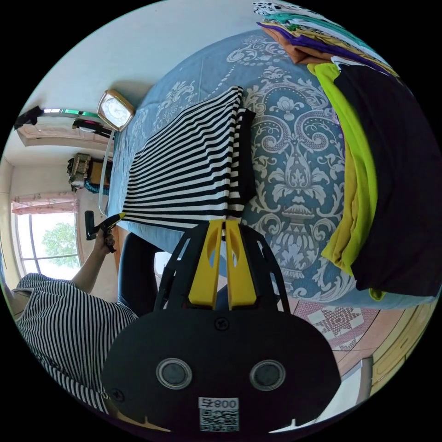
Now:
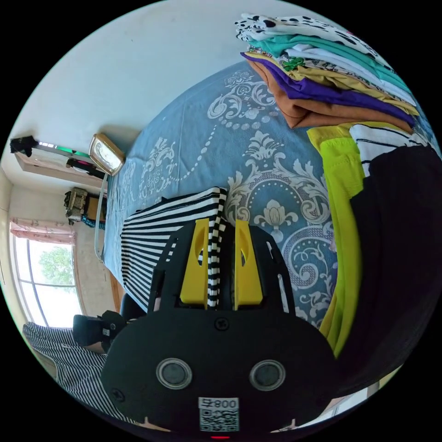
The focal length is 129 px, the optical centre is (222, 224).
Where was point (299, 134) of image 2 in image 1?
[301, 67]
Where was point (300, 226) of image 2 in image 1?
[307, 110]
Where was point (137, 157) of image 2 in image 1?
[150, 103]
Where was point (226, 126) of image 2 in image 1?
[244, 64]
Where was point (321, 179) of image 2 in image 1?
[318, 88]
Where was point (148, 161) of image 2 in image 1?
[164, 101]
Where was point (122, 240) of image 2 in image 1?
[131, 175]
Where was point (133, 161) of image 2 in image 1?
[145, 109]
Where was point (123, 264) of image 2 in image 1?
[129, 199]
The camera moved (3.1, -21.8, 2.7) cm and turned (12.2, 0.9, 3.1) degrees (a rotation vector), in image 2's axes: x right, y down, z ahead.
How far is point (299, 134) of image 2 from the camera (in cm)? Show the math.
Match in image 1: (301, 67)
Lens distortion: too large to triangulate
Estimated depth ≈ 20.5 cm
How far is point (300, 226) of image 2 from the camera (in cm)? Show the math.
Match in image 1: (307, 110)
Lens distortion: too large to triangulate
Estimated depth ≈ 20.1 cm
